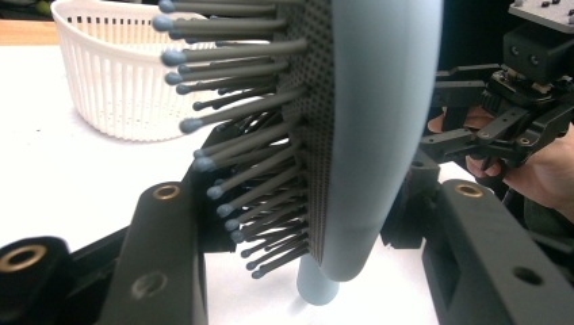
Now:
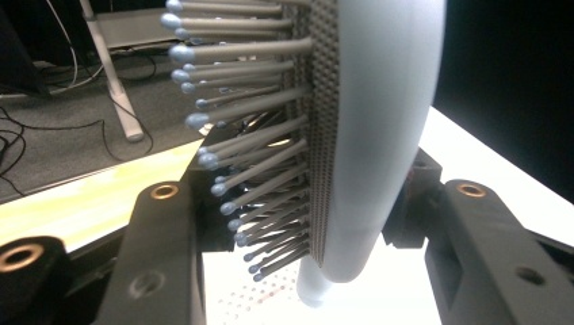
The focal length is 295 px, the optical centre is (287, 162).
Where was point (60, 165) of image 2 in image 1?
out of view
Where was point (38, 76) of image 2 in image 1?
out of view
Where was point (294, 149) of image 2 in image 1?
moved
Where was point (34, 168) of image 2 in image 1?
out of view
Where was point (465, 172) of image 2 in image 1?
hidden
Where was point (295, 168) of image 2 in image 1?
moved
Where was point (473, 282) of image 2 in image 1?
on the gripper
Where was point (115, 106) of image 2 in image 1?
out of view
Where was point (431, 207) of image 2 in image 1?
on the gripper
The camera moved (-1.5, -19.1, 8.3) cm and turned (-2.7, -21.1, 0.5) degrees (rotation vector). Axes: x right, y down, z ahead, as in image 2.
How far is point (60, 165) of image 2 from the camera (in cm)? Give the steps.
In image 1: out of view, so can't triangulate
Depth ≈ 114.4 cm
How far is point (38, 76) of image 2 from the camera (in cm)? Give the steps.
In image 1: out of view, so can't triangulate
Depth ≈ 119.6 cm
